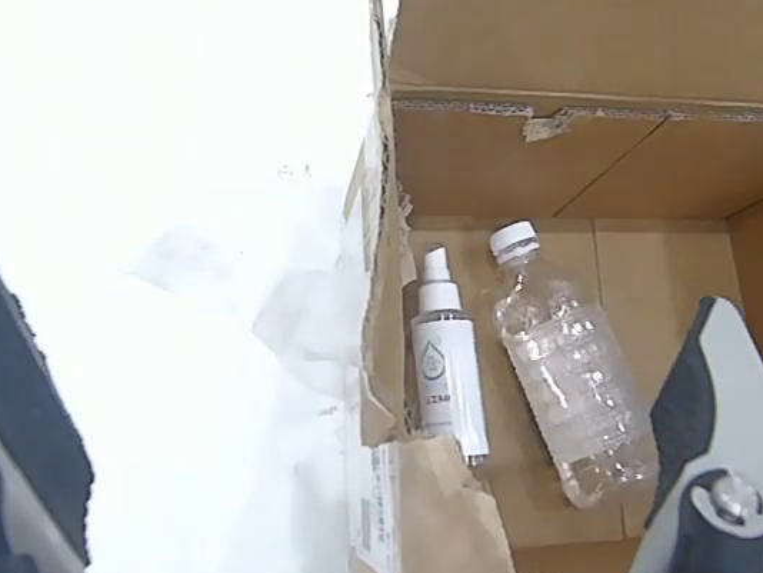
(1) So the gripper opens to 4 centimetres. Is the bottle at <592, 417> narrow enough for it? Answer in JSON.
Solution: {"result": false}
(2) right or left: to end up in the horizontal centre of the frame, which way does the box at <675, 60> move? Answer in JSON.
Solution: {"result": "left"}
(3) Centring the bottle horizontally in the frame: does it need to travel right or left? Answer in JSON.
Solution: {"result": "left"}
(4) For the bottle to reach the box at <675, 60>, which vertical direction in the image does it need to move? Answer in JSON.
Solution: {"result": "up"}
